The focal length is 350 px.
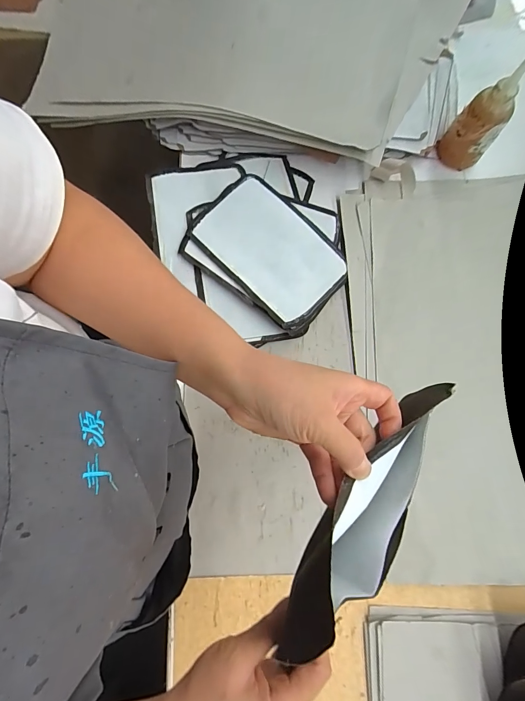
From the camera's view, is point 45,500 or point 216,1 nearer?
point 45,500

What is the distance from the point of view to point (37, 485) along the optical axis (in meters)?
0.13

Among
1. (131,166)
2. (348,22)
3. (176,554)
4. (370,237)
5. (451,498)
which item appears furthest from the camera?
(348,22)

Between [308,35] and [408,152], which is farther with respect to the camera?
[308,35]

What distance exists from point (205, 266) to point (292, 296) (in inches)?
5.24

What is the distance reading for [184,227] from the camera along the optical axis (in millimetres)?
543

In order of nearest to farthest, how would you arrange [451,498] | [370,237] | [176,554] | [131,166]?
[176,554] < [451,498] < [370,237] < [131,166]

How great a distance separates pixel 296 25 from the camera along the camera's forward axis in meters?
0.77

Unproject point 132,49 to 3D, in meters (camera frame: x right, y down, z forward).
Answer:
(-0.245, -0.559, 0.700)

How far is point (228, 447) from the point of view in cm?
47.7

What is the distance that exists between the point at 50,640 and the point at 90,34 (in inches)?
35.95

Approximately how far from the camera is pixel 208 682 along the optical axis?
21.6 centimetres

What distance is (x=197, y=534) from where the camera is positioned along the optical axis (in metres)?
0.45

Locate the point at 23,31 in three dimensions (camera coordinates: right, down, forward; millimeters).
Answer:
(-413, -545, 641)

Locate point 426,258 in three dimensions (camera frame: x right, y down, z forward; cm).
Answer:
(23.7, -13.0, 53.3)

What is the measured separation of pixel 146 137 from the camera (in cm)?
58.0

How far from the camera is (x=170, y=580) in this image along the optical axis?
39.5cm

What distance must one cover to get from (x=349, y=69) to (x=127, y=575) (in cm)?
106.1

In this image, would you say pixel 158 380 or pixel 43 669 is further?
pixel 158 380

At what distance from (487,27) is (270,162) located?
41.3 centimetres

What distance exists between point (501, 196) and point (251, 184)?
0.36 m

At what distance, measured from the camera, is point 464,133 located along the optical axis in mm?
517

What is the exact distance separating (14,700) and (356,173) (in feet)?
2.09
